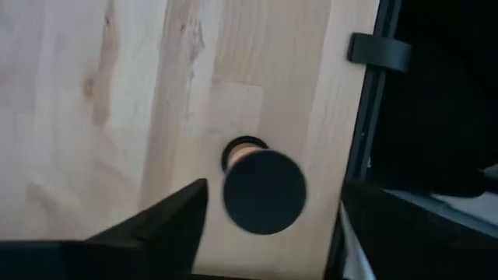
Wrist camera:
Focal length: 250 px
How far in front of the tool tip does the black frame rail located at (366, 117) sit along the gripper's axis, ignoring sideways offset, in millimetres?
132 mm
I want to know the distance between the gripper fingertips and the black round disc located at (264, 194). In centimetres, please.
2.1 cm
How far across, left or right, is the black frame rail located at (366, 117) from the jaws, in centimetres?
right by 9.6 cm
